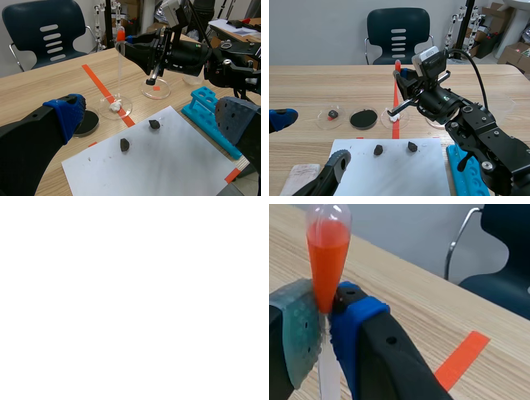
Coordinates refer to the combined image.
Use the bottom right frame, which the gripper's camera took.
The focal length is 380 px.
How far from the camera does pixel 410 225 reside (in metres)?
1.051

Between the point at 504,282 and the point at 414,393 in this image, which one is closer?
the point at 414,393

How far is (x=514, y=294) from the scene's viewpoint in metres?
1.002

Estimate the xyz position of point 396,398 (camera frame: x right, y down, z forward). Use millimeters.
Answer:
(-1, 18, 71)

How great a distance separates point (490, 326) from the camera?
1.335 ft

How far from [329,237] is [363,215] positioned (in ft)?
3.266

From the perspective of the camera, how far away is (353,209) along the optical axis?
3.393 feet

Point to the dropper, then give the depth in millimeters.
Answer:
(329,251), 84 millimeters

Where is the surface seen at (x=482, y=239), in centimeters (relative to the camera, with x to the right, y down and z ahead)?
(22.1, -16.8, 103.3)

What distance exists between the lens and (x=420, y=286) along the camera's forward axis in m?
0.446

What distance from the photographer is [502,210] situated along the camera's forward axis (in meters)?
0.892

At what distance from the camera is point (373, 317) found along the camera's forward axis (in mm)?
96

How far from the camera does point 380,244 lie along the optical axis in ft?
3.616

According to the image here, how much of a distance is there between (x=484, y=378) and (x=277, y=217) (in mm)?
363

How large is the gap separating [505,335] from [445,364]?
85 millimetres

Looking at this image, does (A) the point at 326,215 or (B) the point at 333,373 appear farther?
(B) the point at 333,373

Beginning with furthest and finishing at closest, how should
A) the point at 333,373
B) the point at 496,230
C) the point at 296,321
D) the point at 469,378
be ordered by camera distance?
the point at 496,230
the point at 469,378
the point at 333,373
the point at 296,321

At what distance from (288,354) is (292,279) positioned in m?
0.335
